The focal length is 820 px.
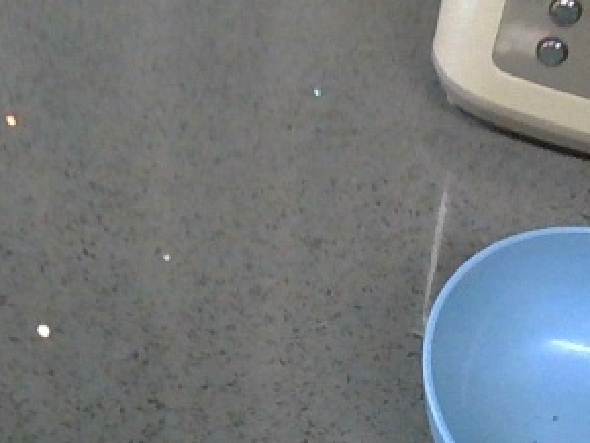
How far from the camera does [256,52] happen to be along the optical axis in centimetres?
46.8

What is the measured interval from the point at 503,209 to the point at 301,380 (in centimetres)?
13.9

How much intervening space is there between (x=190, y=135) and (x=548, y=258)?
0.633 feet

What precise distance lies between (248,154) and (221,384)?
13.5 centimetres

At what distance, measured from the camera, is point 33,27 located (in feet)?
1.55

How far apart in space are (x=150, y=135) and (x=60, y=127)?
42mm

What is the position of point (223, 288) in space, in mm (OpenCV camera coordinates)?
(-29, 28, 344)

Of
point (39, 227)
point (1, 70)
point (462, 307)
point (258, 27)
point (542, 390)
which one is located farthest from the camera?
point (258, 27)

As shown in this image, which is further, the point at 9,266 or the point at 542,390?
the point at 9,266

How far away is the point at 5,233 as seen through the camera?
36.3 cm

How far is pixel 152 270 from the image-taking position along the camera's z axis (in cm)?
35.0

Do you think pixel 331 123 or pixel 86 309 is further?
pixel 331 123

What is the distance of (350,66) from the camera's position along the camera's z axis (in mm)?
463

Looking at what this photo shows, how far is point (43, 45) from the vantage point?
0.46 metres

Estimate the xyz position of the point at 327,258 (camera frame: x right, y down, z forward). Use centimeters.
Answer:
(1.5, 1.6, 35.9)

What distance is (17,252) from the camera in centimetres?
35.6

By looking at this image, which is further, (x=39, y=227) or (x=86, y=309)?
(x=39, y=227)

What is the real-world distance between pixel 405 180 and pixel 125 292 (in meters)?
0.14

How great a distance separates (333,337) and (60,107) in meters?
0.19

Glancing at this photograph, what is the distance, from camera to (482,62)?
38.8 centimetres

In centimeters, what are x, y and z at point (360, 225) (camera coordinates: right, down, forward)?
(3.0, 0.2, 37.4)

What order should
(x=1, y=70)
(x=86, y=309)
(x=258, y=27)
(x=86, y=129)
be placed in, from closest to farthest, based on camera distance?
1. (x=86, y=309)
2. (x=86, y=129)
3. (x=1, y=70)
4. (x=258, y=27)

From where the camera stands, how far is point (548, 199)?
1.287 feet
